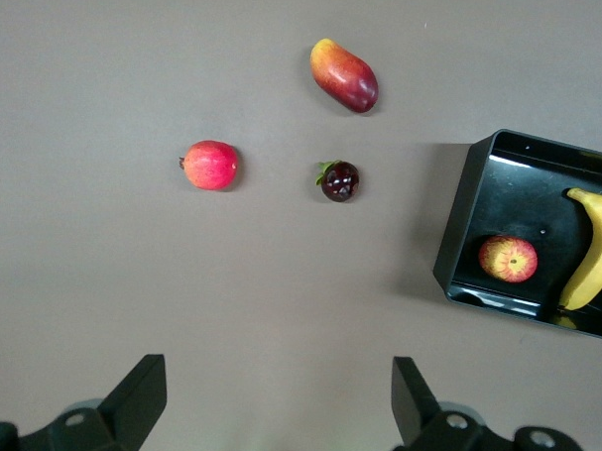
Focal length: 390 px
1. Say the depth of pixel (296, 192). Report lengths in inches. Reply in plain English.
Seen from the camera, pixel (296, 192) lies at a depth of 24.5 in.
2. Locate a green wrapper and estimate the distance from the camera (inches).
I don't see the green wrapper anywhere in the frame.
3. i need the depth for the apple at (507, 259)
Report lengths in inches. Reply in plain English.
From where the picture was taken, the apple at (507, 259) is about 21.8 in away.
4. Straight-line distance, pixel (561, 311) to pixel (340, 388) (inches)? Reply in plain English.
Pixel (561, 311) and pixel (340, 388) sit about 15.2 in from each other.
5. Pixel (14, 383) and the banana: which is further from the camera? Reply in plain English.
Checking pixel (14, 383) against the banana, the farther from the camera turns out to be pixel (14, 383).
